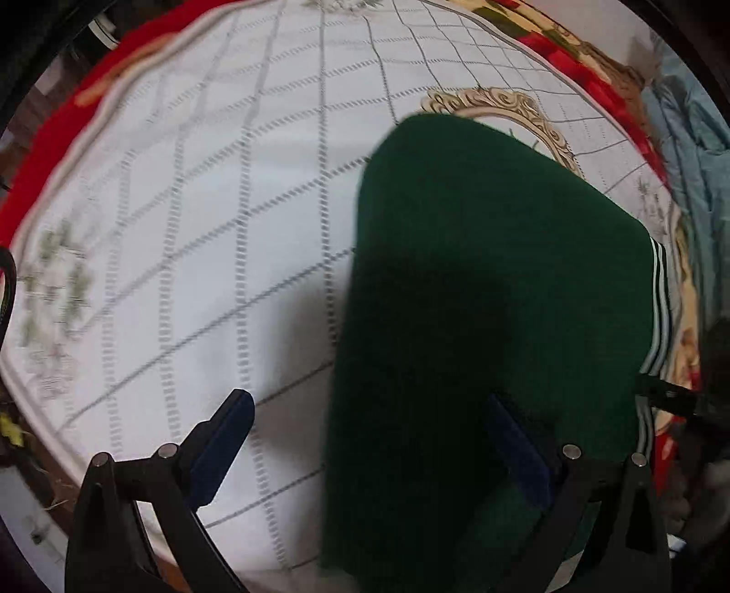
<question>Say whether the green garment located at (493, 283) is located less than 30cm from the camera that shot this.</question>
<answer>Yes.</answer>
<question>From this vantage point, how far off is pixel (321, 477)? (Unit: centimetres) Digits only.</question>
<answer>14.3</answer>
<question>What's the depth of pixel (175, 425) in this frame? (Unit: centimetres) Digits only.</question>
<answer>13.0</answer>
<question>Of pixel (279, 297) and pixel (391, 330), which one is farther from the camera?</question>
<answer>pixel (279, 297)</answer>
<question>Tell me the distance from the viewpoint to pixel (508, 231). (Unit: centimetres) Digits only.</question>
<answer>13.7</answer>
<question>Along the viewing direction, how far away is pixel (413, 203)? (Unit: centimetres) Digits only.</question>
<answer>14.2</answer>
